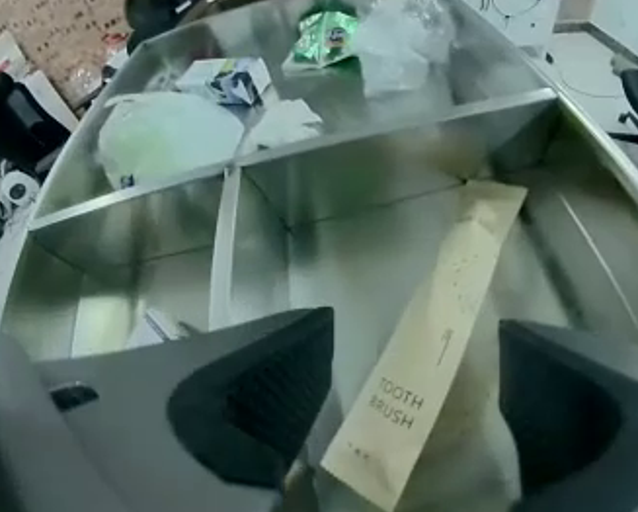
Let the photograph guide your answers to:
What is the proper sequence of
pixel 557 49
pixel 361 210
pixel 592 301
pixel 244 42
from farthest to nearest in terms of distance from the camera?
pixel 557 49
pixel 244 42
pixel 361 210
pixel 592 301

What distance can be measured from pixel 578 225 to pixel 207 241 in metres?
0.281

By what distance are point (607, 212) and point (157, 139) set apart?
34.3cm

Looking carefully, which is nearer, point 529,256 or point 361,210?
point 529,256

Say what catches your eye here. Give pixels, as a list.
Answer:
- tan paper toothbrush packet (422, 350)

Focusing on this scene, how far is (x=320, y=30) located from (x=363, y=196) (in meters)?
0.274

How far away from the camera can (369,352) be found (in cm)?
18.8

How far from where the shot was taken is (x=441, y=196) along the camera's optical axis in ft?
0.680

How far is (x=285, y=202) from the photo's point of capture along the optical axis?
0.210 meters

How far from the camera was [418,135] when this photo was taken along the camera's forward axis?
0.523 ft

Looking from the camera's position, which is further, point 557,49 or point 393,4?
point 557,49

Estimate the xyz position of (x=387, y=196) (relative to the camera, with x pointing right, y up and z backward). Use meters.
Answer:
(0.050, 0.044, -0.212)

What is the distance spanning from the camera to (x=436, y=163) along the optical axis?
0.182 meters

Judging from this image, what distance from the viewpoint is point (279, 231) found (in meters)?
0.226

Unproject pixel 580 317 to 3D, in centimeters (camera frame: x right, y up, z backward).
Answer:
(16.4, -5.3, -14.7)

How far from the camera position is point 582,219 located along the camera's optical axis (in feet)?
0.480

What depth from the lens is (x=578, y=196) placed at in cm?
14.2

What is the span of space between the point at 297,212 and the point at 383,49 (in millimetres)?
195
